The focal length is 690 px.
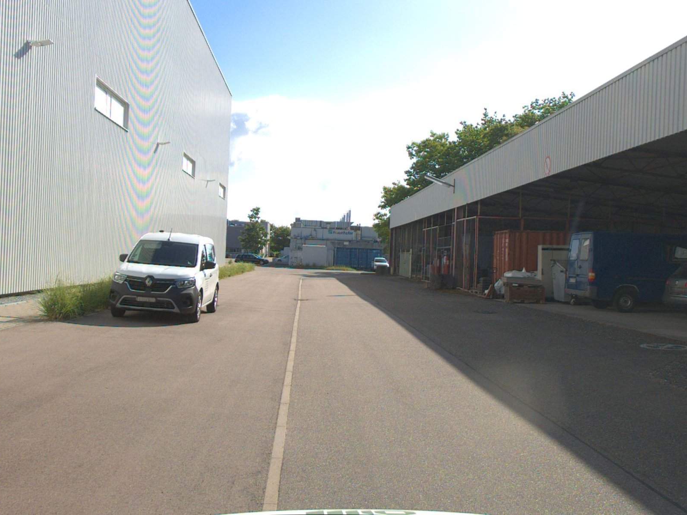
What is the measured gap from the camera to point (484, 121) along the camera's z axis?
237 ft

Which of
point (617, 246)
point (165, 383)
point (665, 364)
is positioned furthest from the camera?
point (617, 246)

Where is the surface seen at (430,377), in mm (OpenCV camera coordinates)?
(1106, 1461, 8901)

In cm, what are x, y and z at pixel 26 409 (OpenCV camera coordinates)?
(-290, 133, 627)

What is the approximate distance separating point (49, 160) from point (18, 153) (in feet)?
6.43

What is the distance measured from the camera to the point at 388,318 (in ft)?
56.0

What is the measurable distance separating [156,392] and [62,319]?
6424mm

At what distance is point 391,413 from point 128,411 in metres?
2.52

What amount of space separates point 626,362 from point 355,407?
17.0 feet

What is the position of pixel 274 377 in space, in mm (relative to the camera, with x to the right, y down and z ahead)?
(-873, 1452, 8765)

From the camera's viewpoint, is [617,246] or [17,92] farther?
[617,246]

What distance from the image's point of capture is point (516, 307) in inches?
849

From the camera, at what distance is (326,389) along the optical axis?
807cm

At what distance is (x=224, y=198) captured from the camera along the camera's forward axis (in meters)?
58.5

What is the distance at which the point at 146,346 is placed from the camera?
34.8ft

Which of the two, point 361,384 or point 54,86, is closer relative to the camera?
point 361,384

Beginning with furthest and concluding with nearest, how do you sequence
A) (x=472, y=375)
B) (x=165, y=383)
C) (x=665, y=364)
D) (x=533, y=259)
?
(x=533, y=259) → (x=665, y=364) → (x=472, y=375) → (x=165, y=383)

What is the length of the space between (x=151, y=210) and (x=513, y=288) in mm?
16181

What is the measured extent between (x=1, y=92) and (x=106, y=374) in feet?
32.7

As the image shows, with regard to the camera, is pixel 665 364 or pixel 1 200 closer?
pixel 665 364

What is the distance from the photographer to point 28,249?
17191mm

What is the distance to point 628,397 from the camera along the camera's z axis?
7.70 metres

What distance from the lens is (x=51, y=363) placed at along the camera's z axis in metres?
8.68
